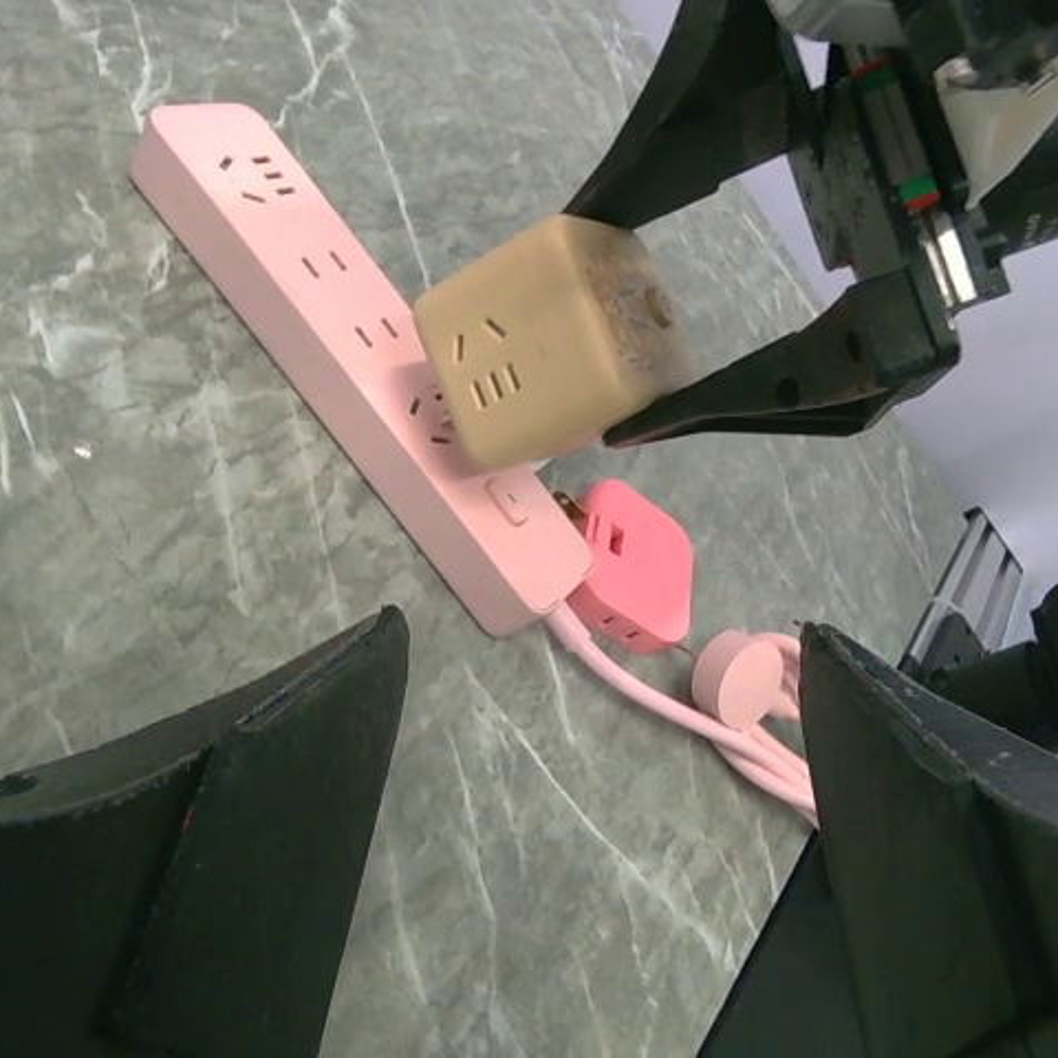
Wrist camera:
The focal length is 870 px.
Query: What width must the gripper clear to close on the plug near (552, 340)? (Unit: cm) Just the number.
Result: 7.1
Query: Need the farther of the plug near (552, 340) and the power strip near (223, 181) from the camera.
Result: power strip
